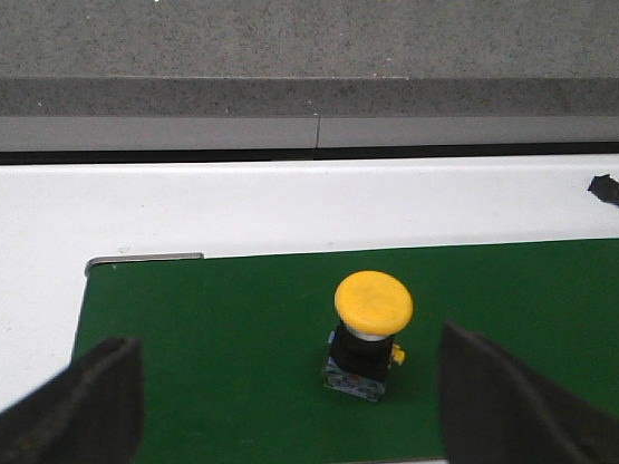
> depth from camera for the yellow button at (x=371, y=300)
Close to 10.5 in.
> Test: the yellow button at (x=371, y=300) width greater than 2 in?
No
